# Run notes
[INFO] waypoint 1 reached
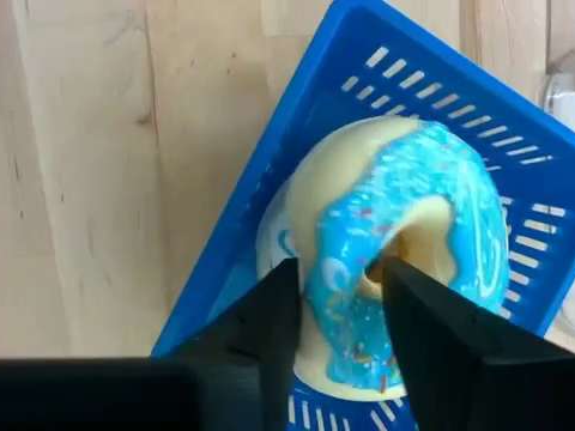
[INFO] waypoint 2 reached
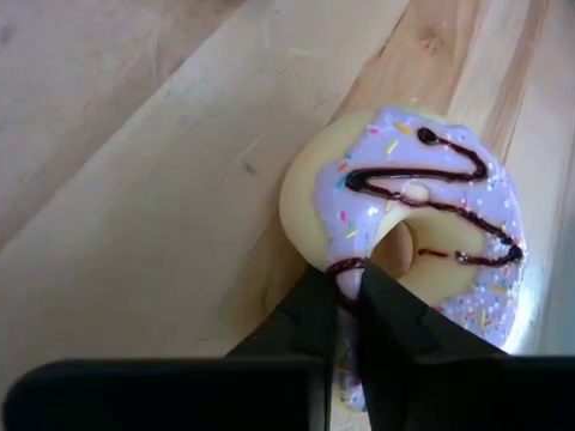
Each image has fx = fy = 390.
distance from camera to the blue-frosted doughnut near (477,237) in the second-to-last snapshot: 10.2 cm
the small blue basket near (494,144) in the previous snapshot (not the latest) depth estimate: 13.8 cm
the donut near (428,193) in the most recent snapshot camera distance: 10.5 cm
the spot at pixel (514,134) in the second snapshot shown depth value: 18.5 cm
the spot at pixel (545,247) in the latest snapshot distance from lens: 18.3 cm
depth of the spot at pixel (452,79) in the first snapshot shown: 11.5 cm
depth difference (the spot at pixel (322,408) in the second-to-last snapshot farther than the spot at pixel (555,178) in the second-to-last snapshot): 4.9 cm
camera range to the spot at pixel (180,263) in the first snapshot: 16.7 cm
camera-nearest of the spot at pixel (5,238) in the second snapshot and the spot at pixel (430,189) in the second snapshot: the spot at pixel (5,238) in the second snapshot
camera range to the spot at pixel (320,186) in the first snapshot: 10.1 cm
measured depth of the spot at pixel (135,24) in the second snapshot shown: 9.7 cm
